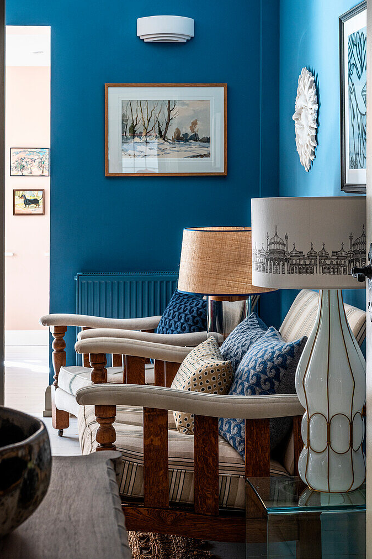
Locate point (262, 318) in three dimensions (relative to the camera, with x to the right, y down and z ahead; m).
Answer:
(0.46, 0.24, 3.80)

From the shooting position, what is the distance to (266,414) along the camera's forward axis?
5.88ft

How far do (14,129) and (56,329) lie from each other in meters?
3.43

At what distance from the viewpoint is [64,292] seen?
378 centimetres

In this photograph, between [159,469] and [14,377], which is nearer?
[159,469]

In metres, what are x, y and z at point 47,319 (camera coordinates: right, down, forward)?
(-0.70, 0.20, 3.19)

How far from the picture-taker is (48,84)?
6112 mm

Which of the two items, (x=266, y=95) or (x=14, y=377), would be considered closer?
(x=266, y=95)

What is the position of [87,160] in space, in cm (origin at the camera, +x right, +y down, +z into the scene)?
(-58, -70, 372)

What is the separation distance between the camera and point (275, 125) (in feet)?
12.3

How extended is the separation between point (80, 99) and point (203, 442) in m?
2.50

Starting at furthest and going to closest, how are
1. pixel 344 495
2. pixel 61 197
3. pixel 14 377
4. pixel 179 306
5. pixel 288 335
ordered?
pixel 14 377
pixel 61 197
pixel 179 306
pixel 288 335
pixel 344 495

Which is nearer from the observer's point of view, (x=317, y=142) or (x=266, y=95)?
(x=317, y=142)

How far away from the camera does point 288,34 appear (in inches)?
136

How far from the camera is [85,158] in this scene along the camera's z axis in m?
3.71

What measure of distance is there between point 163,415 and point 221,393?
0.93ft

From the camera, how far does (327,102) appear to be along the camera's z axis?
2.72m

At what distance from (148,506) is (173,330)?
4.28 ft

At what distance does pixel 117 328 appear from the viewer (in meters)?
3.23

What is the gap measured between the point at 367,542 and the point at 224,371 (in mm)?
708

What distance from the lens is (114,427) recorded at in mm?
2180

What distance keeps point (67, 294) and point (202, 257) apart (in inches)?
53.7

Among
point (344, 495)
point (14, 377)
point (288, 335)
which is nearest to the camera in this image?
point (344, 495)
